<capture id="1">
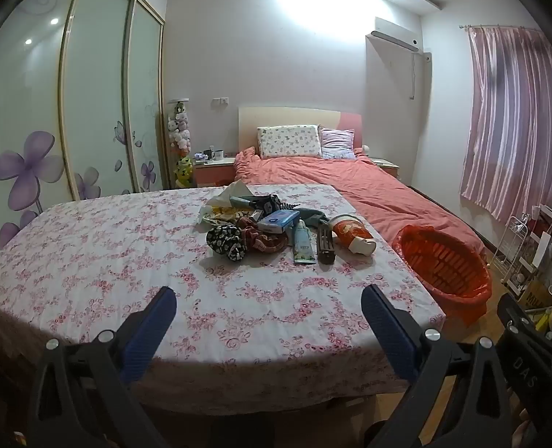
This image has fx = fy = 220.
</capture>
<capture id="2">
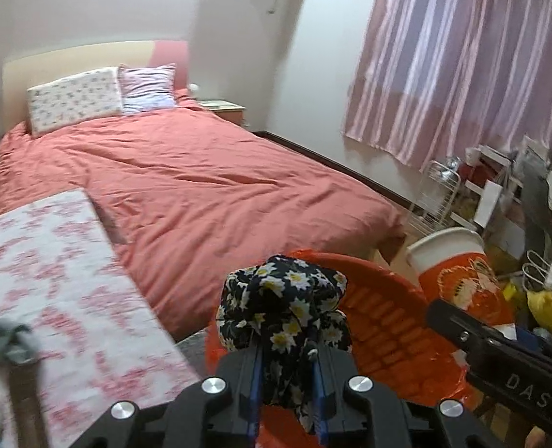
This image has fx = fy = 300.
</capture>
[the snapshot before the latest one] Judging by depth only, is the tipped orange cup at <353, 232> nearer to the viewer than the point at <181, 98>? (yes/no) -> Yes.
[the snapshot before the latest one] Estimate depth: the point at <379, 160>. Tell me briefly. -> Roughly 264.3 cm from the viewpoint.
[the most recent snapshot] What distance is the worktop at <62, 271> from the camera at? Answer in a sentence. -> It's roughly 25.6 cm from the lens.
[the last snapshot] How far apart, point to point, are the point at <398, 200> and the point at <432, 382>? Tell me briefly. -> Close to 232.2 cm.
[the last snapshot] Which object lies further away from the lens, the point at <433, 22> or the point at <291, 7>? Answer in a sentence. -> The point at <291, 7> is the farther one.
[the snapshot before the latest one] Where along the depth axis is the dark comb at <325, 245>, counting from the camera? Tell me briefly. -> About 40.9 cm from the camera.
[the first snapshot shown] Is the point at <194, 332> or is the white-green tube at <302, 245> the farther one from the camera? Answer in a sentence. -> It would be the white-green tube at <302, 245>.
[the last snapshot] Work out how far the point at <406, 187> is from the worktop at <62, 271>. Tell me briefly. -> 248.3 cm or so.
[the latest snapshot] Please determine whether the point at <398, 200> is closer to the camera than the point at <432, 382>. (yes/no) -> No.
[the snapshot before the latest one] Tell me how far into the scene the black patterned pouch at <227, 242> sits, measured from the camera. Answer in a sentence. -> It's roughly 35.8 cm from the lens.
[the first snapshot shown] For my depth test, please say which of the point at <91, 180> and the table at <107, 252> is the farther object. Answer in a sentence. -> It would be the point at <91, 180>.
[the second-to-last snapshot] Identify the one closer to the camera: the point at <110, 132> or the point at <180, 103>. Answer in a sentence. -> The point at <110, 132> is in front.
